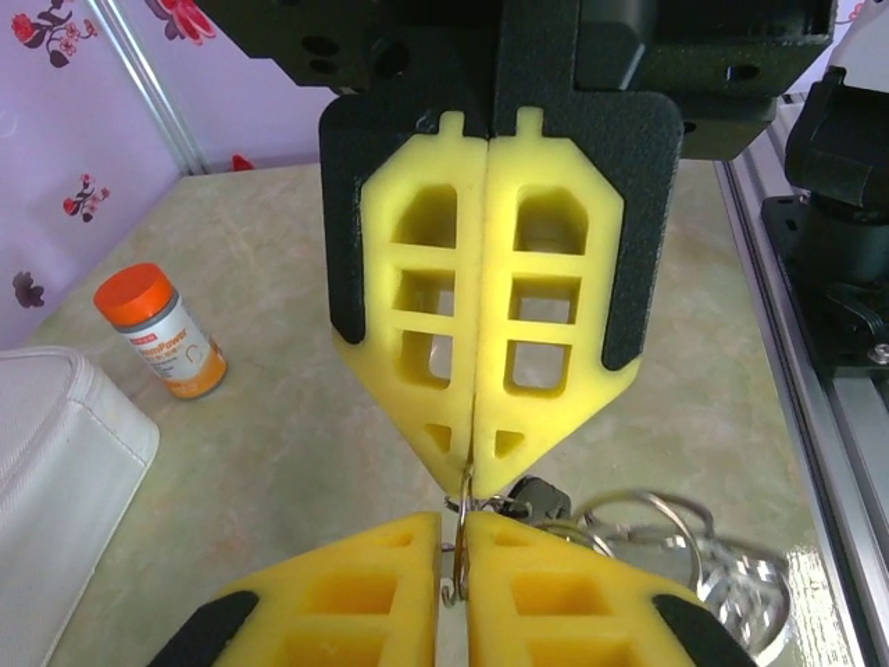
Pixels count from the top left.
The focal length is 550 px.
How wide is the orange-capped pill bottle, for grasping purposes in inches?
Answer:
About 1.9 inches across.
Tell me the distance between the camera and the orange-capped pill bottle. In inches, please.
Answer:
Depth: 15.3 inches.
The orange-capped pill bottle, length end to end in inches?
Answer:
around 4.5 inches
